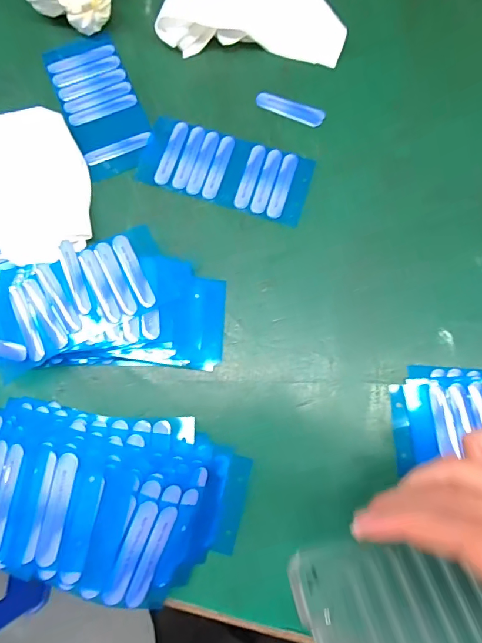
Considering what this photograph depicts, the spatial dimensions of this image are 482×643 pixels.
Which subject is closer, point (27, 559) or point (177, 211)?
point (27, 559)

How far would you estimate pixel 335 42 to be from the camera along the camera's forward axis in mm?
302

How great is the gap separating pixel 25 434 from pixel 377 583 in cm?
19.1

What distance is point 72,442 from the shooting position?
216 mm

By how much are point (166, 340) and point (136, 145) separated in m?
0.15

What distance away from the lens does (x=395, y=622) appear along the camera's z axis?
170mm

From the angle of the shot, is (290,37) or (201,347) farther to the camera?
(290,37)

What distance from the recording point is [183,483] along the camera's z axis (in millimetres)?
224

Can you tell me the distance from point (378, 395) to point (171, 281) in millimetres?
151

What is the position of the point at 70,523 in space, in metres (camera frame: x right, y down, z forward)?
(-0.084, 0.100, 0.198)

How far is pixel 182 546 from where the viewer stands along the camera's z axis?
8.83 inches

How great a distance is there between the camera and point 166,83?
303 millimetres

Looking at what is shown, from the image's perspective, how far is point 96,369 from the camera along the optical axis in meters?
0.26

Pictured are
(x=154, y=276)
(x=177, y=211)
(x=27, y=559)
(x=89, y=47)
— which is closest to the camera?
(x=27, y=559)

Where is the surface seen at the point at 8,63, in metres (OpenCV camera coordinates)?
(-0.176, -0.195, 0.304)

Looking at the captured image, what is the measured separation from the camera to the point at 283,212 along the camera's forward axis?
0.28 meters

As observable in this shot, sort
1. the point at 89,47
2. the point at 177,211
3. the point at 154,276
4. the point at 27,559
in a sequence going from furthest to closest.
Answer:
the point at 89,47 > the point at 177,211 > the point at 154,276 > the point at 27,559

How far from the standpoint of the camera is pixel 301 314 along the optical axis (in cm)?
26.7

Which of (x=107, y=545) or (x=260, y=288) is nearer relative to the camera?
(x=107, y=545)

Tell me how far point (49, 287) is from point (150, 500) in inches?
5.60

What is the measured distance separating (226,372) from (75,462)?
0.10 meters

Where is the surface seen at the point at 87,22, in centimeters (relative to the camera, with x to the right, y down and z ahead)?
(-11.4, -22.3, 29.9)

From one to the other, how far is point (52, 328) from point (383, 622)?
22.6 cm
